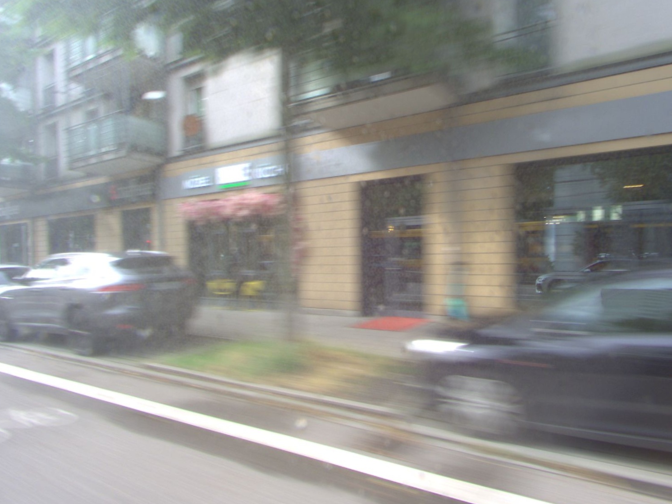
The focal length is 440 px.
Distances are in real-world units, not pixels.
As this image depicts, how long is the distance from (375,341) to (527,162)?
4.26 meters

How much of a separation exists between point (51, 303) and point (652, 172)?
42.8ft

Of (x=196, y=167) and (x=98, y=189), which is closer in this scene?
(x=196, y=167)

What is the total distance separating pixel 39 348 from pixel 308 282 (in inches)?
213

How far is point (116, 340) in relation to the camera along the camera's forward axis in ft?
28.3

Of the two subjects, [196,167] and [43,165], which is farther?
[43,165]

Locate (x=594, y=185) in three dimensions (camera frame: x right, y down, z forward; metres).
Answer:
(7.27, -1.81, 12.04)

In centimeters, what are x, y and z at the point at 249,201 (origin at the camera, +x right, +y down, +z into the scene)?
(-225, -127, 1190)

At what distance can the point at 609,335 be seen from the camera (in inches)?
124

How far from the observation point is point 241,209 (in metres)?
12.3

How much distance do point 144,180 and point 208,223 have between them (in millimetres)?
2602

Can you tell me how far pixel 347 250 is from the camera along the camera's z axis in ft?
33.6

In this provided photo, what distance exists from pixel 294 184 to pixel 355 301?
4.60 m

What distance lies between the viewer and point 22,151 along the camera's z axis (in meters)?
17.3

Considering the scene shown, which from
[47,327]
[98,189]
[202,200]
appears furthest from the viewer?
[98,189]

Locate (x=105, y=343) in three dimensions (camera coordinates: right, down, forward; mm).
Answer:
(-3951, 1527, 7873)

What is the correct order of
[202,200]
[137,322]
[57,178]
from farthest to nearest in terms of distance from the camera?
[57,178] > [202,200] > [137,322]

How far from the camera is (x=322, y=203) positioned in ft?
34.8

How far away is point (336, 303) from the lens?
34.1 feet

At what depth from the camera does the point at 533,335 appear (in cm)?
343

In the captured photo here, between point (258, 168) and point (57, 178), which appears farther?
point (57, 178)

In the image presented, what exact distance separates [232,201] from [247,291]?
243 cm

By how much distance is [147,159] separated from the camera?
44.9 ft
